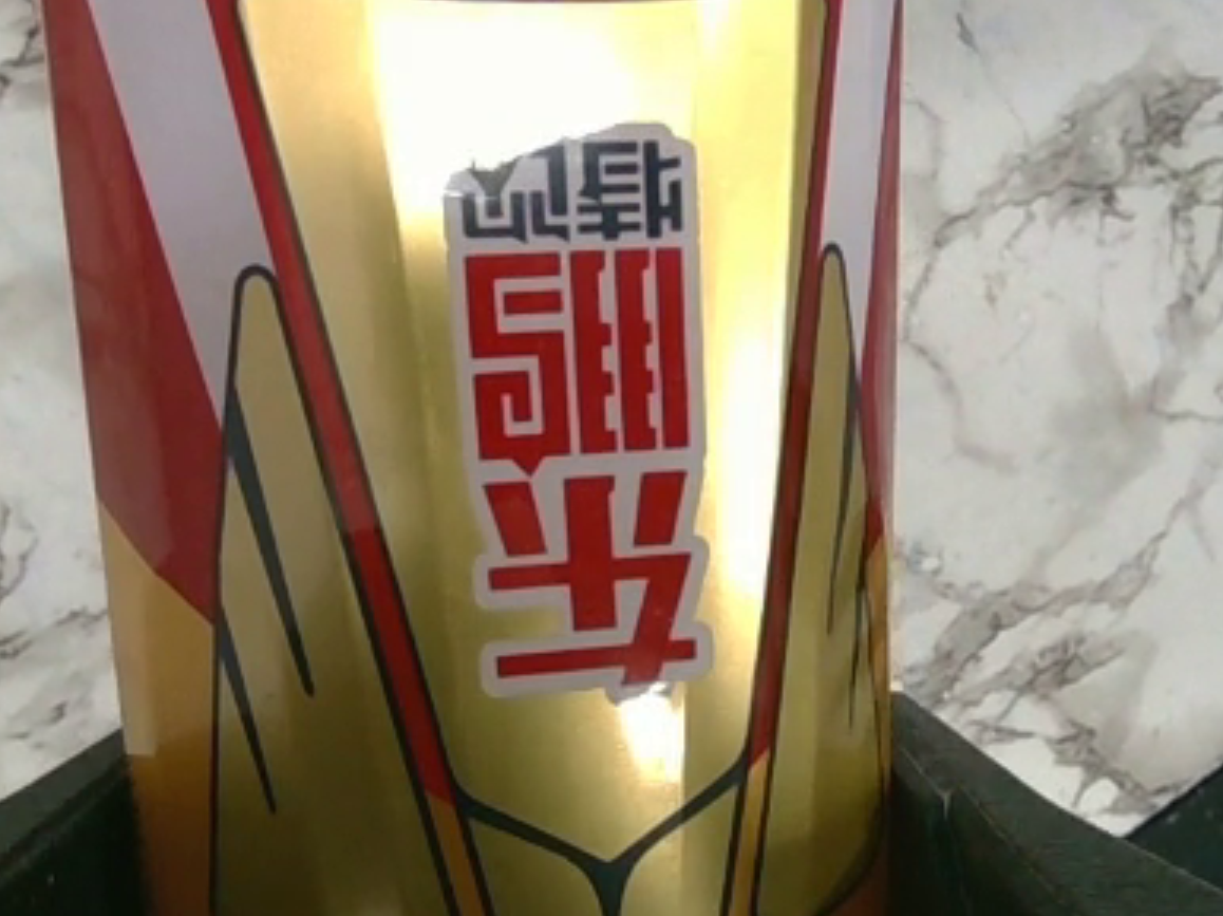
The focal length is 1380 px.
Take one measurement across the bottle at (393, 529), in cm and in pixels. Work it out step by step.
Real size ≈ 5.8 cm
Edge pixels: (106, 529), (885, 529)
Apparent size = 885 − 106 = 779 px
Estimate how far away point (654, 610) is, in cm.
9.4
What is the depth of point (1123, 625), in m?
0.429
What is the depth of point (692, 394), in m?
0.093
